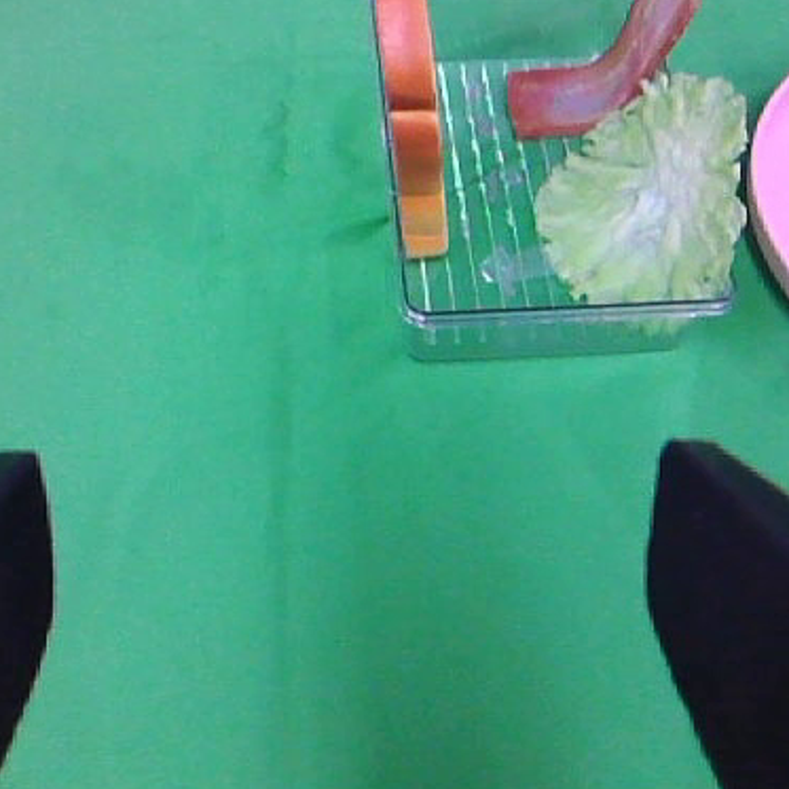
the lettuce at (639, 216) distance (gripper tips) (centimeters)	37.4
